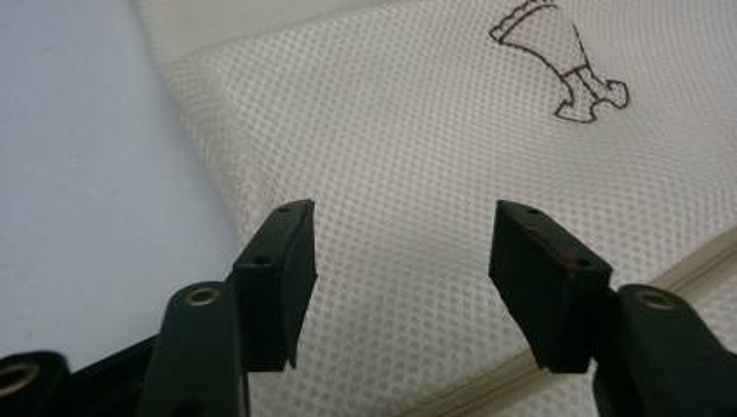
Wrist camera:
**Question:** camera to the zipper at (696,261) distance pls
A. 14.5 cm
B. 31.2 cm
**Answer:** A

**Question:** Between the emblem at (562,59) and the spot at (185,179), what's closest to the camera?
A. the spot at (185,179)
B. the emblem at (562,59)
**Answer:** A

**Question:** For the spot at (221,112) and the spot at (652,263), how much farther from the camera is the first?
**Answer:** 3.2 cm.

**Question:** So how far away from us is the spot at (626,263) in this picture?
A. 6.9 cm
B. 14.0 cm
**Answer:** B

